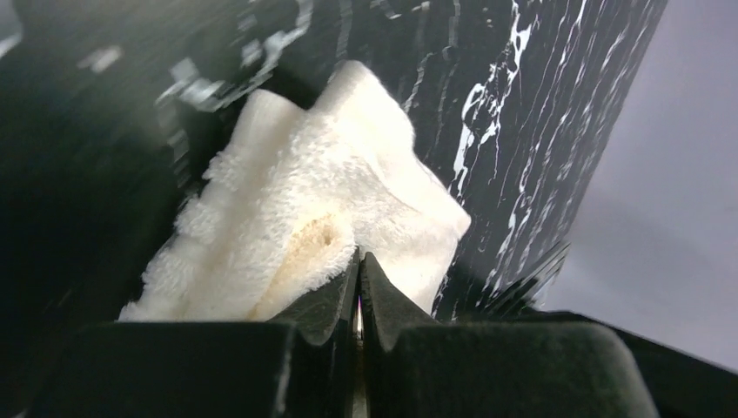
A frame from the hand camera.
Compared with pixel column 573, row 113, pixel column 573, row 262 is farther from the lens by 35.1cm.
The distance between the lens and pixel column 721, row 192 is 55.5cm.
From the lens, pixel column 493, row 202 is about 28.3cm away.
The camera sees pixel column 710, row 310 at a depth of 58.9cm.
Between pixel column 645, row 30 and pixel column 204, row 273, the lens is nearest to pixel column 204, row 273.
